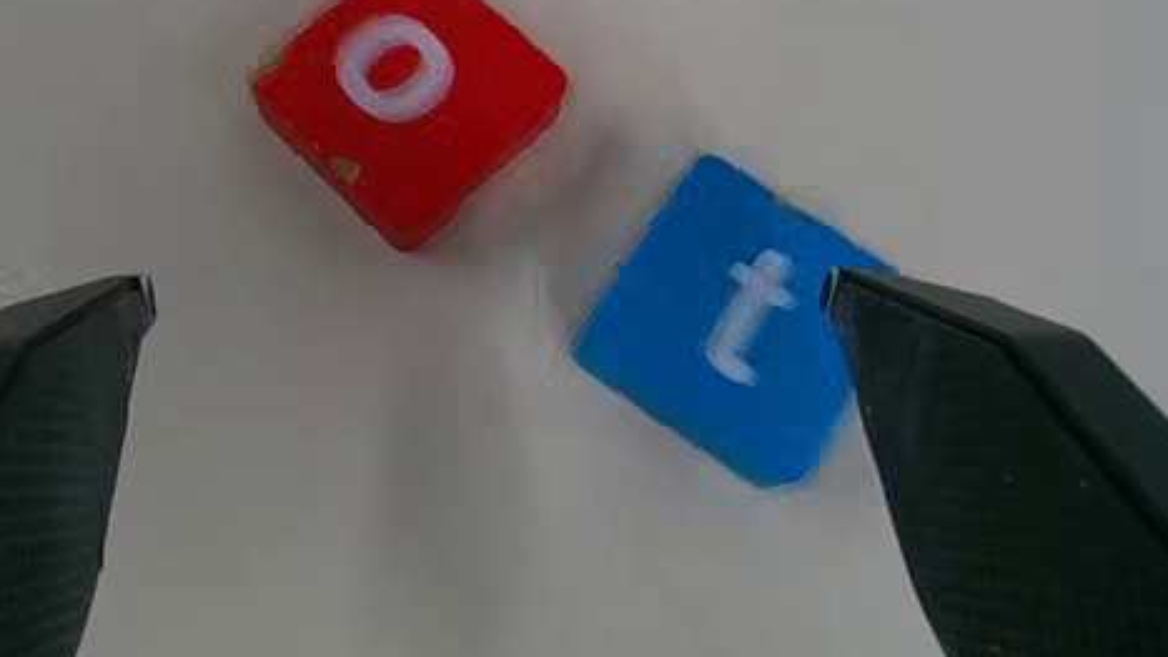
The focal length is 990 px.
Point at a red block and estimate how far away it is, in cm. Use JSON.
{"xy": [404, 94], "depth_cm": 14.1}
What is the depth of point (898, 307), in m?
0.090
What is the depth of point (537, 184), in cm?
15.2
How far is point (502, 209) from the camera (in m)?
0.150
